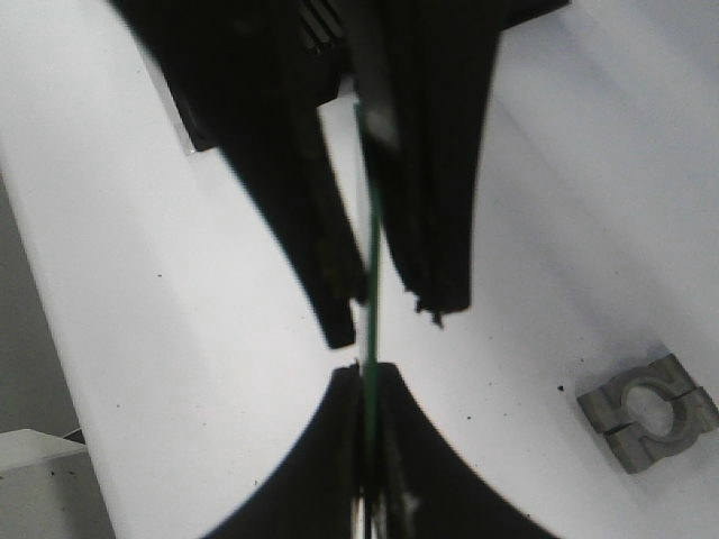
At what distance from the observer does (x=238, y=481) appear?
0.26 m

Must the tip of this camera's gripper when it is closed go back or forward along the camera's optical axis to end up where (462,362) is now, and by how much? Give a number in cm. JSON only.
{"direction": "forward", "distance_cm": 16.3}

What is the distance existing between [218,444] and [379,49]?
0.768 ft

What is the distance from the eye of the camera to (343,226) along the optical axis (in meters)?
0.07

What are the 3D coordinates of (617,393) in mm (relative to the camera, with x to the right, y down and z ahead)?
(123, 65, 263)

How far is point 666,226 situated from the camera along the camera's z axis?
312mm

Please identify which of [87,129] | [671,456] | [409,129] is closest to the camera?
[409,129]

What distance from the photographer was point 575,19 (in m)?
0.38

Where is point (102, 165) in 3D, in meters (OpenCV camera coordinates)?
(-0.148, -0.053, 0.327)

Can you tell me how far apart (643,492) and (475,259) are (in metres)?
0.13

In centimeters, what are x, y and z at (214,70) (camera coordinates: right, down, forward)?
(-1.6, -2.0, 6.1)

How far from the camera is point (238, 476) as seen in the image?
0.26 m

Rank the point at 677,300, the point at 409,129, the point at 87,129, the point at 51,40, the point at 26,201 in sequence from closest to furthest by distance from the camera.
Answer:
the point at 409,129
the point at 677,300
the point at 26,201
the point at 87,129
the point at 51,40

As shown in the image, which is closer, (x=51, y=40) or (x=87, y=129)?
(x=87, y=129)

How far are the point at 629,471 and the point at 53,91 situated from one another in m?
0.38

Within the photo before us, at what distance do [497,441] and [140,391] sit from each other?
17.4 cm

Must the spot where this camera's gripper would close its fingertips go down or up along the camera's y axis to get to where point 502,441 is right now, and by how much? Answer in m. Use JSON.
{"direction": "down", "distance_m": 0.056}

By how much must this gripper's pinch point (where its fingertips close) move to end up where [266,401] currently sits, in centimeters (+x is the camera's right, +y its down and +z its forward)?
(-4.7, 3.9, 15.4)

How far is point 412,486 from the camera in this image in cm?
7.1

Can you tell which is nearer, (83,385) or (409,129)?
(409,129)

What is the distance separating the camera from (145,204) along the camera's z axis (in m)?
0.32

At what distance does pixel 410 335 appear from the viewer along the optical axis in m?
0.28

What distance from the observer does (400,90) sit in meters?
0.07

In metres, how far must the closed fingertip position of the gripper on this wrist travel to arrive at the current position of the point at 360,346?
0.02

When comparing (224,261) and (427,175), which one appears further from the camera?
(224,261)

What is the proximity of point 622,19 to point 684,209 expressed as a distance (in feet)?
0.48

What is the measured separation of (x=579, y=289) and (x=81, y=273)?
0.27m
